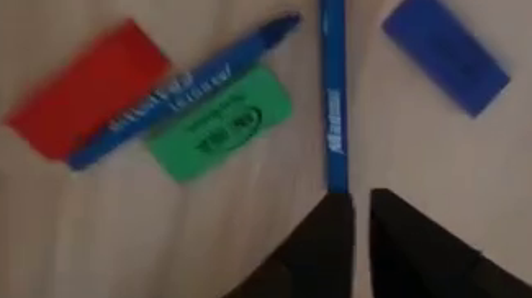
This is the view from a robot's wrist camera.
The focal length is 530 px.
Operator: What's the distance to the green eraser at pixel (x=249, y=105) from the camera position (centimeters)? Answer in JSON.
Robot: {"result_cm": 17.9}
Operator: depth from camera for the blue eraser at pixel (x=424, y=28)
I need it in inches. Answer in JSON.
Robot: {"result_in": 7.2}
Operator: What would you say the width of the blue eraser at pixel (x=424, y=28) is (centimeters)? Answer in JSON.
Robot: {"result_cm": 2.0}
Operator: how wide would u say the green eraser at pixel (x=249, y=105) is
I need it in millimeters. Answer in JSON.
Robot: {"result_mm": 19}
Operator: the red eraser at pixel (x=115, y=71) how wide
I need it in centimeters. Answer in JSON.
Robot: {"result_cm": 2.0}
